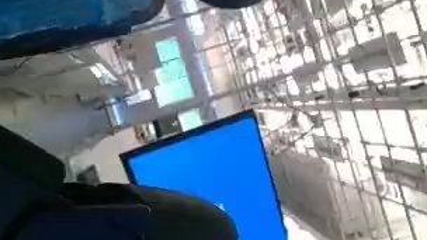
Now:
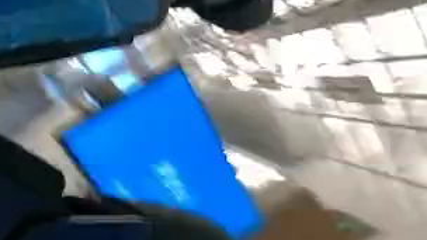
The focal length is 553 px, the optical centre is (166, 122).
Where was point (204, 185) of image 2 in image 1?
[251, 237]
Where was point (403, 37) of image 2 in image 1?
out of view
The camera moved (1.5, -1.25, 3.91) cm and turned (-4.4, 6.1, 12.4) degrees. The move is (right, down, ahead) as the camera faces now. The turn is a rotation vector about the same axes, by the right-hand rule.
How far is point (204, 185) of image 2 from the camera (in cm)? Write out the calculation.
In image 1: (251, 237)
Lens distortion: small
With the camera's turn undone = (251, 237) rotated by (4.4, -6.1, -12.4) degrees = (209, 178)
Parallax in y = 178 - 185 = -7 px, too small to triangulate
Depth by eye: about 144.5 cm
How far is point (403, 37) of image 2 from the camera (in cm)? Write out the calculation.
In image 1: out of view, so can't triangulate
Depth by eye: about 367.3 cm
